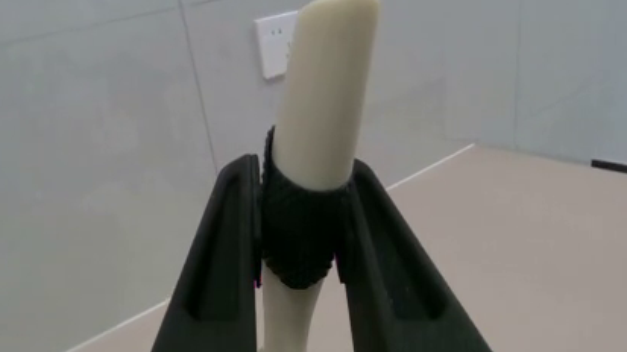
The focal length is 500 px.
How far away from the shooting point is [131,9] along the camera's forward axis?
1.581 feet

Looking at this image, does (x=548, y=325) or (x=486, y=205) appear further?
(x=486, y=205)

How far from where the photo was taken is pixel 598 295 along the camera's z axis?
53.0cm

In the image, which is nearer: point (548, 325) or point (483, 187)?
point (548, 325)

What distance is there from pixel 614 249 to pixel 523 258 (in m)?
0.100

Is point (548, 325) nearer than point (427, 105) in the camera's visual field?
Yes

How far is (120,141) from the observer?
0.509 m

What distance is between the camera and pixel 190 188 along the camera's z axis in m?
0.580

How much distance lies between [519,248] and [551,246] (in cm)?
3.5

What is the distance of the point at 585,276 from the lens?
55.5 cm

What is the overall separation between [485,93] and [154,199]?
0.618 m

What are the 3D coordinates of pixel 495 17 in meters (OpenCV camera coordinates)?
(0.294, -0.258, 0.858)

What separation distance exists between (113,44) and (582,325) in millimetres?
532

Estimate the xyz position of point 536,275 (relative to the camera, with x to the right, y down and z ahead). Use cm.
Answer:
(24.3, 11.0, 56.4)

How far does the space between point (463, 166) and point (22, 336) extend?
0.680 meters

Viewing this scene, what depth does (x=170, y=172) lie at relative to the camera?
1.826ft

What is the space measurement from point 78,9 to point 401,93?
472mm

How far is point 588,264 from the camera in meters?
0.573

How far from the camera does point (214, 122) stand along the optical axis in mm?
577

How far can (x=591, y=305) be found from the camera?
20.40 inches

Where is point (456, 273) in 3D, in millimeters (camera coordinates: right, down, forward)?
(163, 114, 587)
